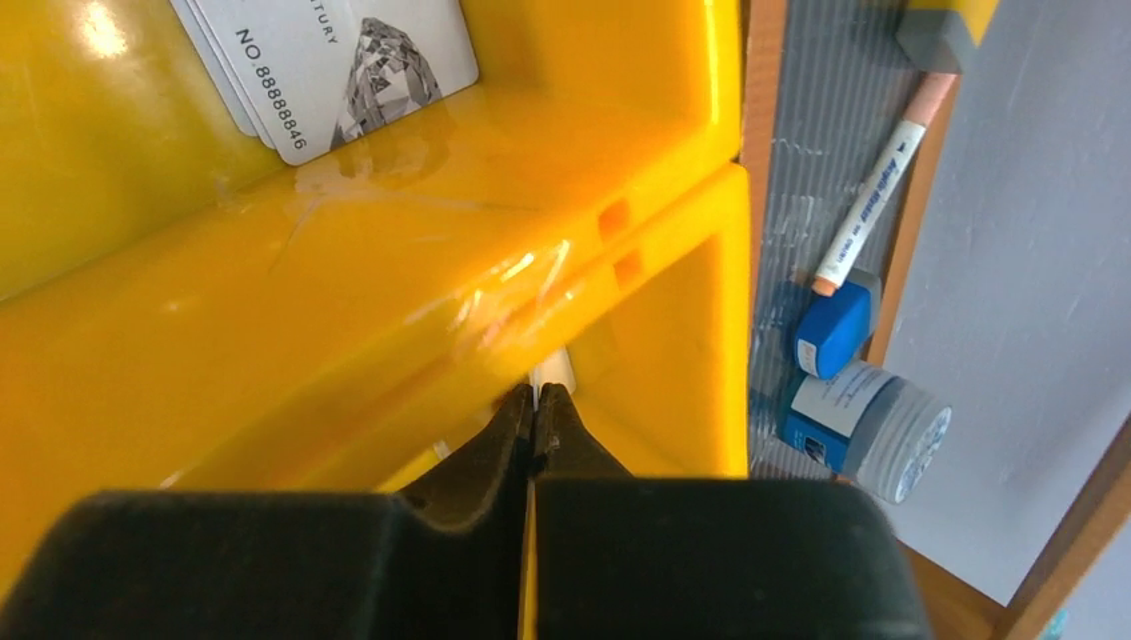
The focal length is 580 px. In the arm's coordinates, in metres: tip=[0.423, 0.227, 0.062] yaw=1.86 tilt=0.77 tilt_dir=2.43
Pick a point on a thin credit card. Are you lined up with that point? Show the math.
Thin credit card: at (343, 63)
Where the gripper would land if lowered straight down: (459, 339)
Gap right in the picture ≈ -0.023 m
Gap up in the picture ≈ 0.078 m
Picture right, in the arm's axes = (cos(yaw), sin(yaw)) = (cos(1.86), sin(1.86)) = (-0.285, 0.958)
Picture up, in the arm's axes = (-sin(yaw), cos(yaw)) = (-0.958, -0.285)
Move = gap right · picture right + gap up · picture up = -0.023 · (-0.285, 0.958) + 0.078 · (-0.958, -0.285) = (-0.068, -0.044) m
Target = tip + move = (0.423, 0.227) + (-0.068, -0.044) = (0.355, 0.183) m
Distance to move = √((-0.068)² + (-0.044)²) = 0.081 m
Lined up (within 0.02 m)? 0.081 ≥ 0.02, so no
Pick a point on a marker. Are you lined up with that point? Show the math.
Marker: at (920, 112)
Where the gripper would land if lowered straight down: (459, 339)
Gap right in the picture ≈ 0.241 m
Gap up in the picture ≈ 0.048 m
Picture right, in the arm's axes = (cos(yaw), sin(yaw)) = (cos(1.86), sin(1.86)) = (-0.285, 0.958)
Picture up, in the arm's axes = (-sin(yaw), cos(yaw)) = (-0.958, -0.285)
Move = gap right · picture right + gap up · picture up = 0.241 · (-0.285, 0.958) + 0.048 · (-0.958, -0.285) = (-0.115, 0.217) m
Target = tip + move = (0.423, 0.227) + (-0.115, 0.217) = (0.308, 0.444) m
Distance to move = √((-0.115)² + 0.217²) = 0.246 m
Lined up (within 0.02 m)? 0.246 ≥ 0.02, so no
